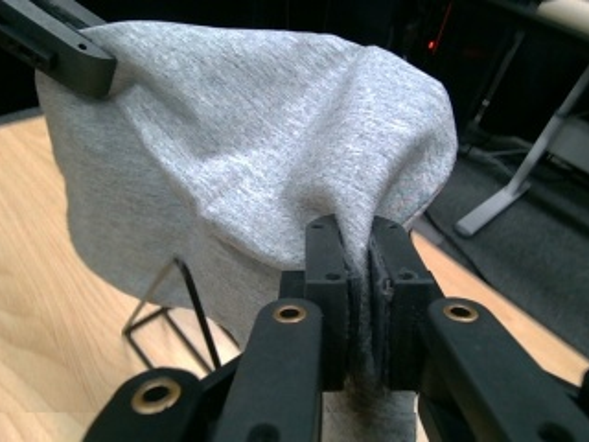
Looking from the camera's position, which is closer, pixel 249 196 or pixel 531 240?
pixel 249 196

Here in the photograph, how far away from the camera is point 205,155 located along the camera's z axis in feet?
0.56

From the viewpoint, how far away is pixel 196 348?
0.32 m

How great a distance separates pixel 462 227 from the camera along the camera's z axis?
1374 mm

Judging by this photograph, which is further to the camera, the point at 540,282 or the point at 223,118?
the point at 540,282

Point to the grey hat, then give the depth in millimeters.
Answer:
[251,139], 171 millimeters

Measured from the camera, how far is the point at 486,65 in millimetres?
1689

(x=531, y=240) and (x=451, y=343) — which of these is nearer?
(x=451, y=343)

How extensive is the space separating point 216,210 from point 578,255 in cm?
162.8

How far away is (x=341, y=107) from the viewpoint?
0.15 m

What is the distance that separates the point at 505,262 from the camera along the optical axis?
1314 millimetres

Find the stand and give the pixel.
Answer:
(203, 314)

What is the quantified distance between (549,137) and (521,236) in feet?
1.18

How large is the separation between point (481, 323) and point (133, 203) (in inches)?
6.51

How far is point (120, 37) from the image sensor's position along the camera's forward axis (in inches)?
6.82

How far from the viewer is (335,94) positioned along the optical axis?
6.43 inches

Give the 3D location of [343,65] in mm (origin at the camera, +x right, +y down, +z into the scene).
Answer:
(21, -67, 171)

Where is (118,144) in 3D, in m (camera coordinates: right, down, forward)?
(-0.079, -0.035, 0.185)
